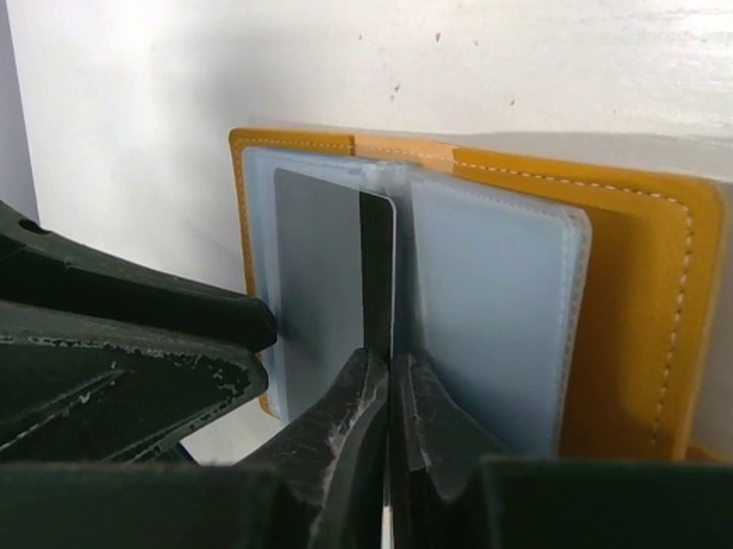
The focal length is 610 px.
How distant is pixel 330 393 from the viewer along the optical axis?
4.36 inches

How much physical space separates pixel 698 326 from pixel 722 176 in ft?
0.079

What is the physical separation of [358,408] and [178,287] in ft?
0.344

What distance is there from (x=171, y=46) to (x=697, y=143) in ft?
0.709

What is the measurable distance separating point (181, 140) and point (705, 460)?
0.747 feet

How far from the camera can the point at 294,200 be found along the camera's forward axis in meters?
0.175

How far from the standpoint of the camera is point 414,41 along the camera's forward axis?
142 millimetres

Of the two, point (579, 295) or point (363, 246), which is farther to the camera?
point (363, 246)

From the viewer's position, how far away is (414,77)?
0.472 feet

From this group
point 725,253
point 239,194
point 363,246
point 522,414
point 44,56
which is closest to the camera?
point 725,253

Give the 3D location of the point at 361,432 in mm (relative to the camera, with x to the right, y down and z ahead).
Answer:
(-1, 25, 94)

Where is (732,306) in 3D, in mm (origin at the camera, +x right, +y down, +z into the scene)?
(60, 5, 94)

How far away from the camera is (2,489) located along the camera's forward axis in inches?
1.32

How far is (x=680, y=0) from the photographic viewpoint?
3.68 inches

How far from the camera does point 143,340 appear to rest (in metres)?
0.158

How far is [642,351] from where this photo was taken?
0.100m

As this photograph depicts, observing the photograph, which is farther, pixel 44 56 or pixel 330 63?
pixel 44 56

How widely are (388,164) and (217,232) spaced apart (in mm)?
121

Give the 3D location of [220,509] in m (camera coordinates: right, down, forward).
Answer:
(-0.009, 0.014, 0.037)

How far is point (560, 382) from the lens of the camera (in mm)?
110

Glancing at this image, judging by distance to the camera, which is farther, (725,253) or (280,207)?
(280,207)

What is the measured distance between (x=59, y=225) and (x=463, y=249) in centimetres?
43.3

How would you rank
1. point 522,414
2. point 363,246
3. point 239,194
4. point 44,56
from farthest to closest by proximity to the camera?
point 44,56 → point 239,194 → point 363,246 → point 522,414
